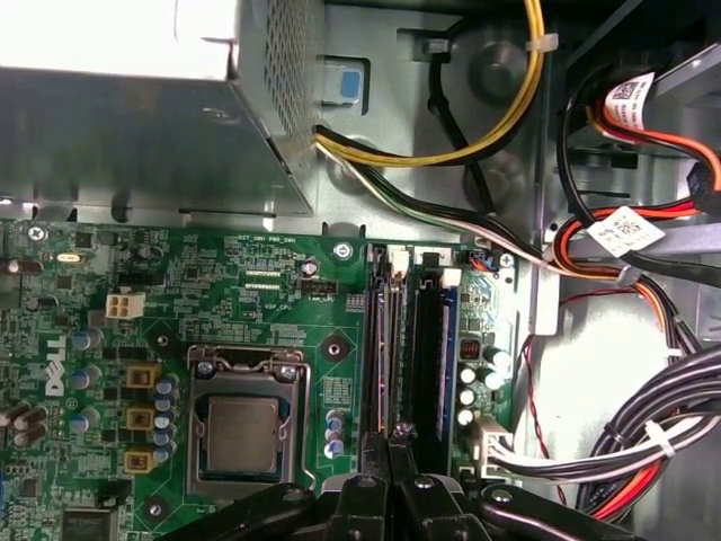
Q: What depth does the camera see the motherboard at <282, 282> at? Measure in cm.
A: 19.7 centimetres.
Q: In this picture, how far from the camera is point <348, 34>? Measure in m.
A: 0.207 metres.
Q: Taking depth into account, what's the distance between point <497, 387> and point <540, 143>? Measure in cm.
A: 11.4 centimetres.
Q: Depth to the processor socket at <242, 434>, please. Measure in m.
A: 0.191 metres.
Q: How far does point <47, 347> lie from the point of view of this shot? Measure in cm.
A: 19.4 centimetres.
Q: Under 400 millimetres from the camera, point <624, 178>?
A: Yes.
